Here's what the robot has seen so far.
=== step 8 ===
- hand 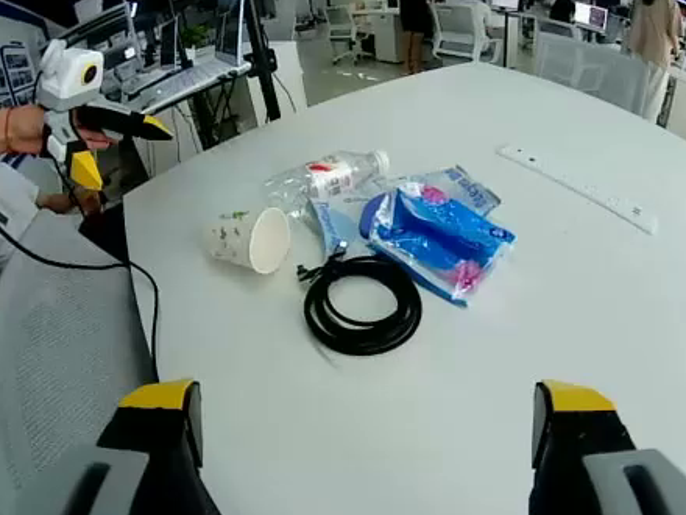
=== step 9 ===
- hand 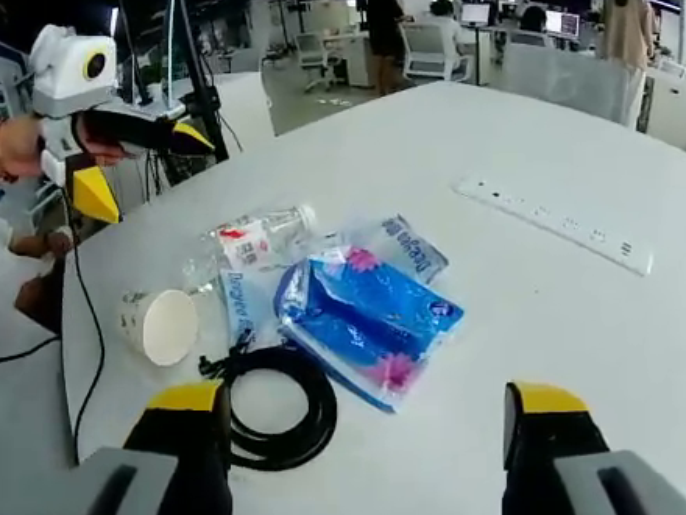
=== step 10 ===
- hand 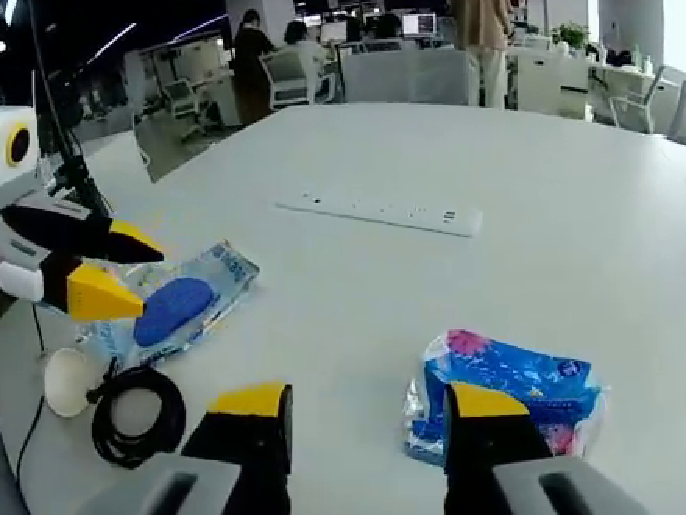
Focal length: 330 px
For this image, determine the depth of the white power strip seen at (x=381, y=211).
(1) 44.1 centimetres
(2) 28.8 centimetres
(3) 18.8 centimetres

1

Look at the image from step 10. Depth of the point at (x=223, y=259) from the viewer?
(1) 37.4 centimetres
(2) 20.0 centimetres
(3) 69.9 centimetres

1

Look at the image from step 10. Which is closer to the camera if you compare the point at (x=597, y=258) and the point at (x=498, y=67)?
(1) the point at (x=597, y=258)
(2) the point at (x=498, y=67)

1

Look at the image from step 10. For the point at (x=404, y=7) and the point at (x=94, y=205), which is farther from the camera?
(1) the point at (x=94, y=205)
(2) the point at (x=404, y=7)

2

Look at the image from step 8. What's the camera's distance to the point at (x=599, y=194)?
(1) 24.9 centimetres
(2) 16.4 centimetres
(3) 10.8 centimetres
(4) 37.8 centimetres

4

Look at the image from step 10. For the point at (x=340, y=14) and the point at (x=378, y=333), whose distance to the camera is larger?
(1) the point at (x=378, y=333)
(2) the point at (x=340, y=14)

2

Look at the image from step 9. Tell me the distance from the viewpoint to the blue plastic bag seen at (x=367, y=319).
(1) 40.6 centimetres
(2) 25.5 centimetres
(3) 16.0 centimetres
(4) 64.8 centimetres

2

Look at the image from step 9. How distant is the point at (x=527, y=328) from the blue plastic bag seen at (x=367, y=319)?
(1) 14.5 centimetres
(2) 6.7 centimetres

1

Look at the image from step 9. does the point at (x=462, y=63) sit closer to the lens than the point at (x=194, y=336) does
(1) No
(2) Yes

1

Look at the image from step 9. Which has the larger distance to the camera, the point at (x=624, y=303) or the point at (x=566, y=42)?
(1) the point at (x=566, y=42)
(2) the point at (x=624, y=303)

1

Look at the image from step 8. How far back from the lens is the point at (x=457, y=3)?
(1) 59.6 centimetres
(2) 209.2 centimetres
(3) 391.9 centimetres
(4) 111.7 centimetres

2

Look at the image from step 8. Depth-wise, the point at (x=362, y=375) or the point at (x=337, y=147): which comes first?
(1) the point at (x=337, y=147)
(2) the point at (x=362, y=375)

2

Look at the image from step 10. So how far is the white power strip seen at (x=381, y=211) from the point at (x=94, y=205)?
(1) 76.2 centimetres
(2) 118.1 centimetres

1

